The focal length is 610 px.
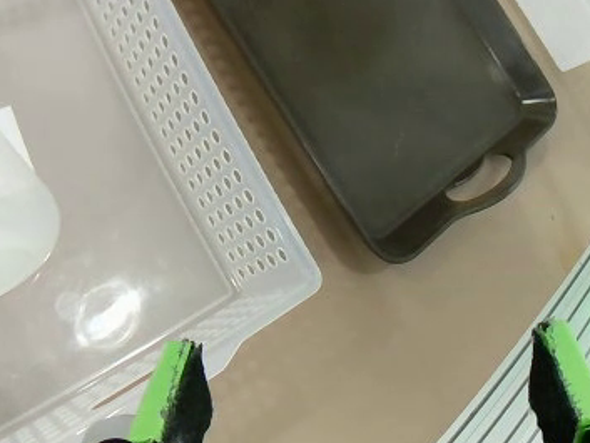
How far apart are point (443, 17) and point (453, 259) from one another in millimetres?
224

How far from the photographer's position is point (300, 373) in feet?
1.231

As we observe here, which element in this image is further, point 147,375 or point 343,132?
point 343,132

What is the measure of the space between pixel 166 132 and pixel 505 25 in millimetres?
358

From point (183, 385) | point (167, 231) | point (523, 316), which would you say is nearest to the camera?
point (183, 385)

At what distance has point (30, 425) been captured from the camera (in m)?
0.287

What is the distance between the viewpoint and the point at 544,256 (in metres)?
0.514

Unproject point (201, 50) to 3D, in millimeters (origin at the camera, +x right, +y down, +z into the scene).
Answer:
(-65, -114, 396)

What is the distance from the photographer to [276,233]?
1.024ft

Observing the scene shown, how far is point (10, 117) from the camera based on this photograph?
12.61 inches

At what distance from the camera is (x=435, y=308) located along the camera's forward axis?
439 millimetres

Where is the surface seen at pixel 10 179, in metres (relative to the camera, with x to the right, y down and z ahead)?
(-0.125, -0.016, 0.245)

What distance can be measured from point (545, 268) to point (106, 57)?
40.4 cm

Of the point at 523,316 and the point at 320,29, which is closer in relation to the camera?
the point at 320,29

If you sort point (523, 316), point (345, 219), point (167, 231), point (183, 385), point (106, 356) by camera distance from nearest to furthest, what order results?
point (183, 385)
point (106, 356)
point (167, 231)
point (345, 219)
point (523, 316)

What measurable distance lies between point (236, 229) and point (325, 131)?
0.402ft

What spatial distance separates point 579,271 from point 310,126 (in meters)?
0.521

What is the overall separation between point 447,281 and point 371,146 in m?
0.118

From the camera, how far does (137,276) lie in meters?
0.340

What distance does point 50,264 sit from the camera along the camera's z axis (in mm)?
318

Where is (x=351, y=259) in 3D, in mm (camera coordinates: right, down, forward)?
(39, 27, 414)

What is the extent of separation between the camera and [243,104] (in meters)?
0.401

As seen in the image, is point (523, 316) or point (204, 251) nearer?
point (204, 251)
